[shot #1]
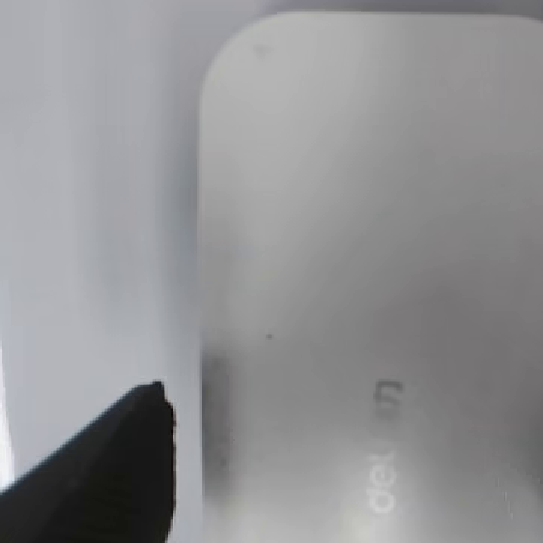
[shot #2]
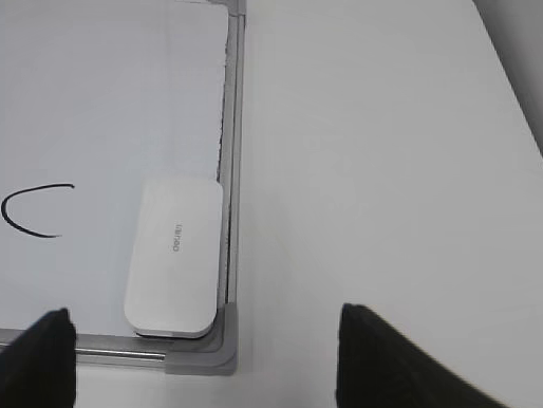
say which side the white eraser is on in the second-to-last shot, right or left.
Right
